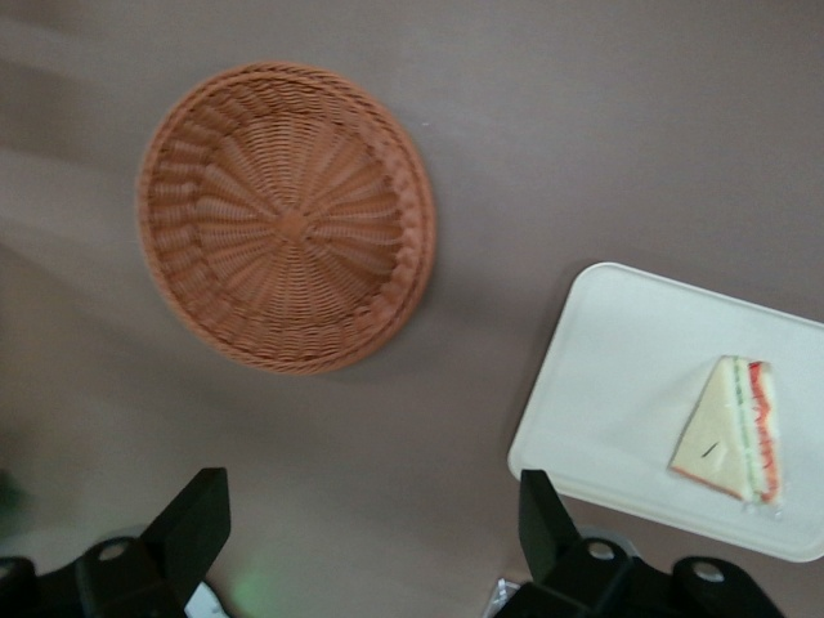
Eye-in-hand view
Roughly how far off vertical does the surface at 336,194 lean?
89 deg
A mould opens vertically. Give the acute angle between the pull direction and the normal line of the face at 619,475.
0 deg
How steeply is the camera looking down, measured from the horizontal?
75 deg
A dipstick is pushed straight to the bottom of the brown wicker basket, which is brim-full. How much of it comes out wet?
47 mm
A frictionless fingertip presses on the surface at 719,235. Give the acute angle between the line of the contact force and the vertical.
0 deg
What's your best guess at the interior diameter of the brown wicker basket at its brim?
274 mm
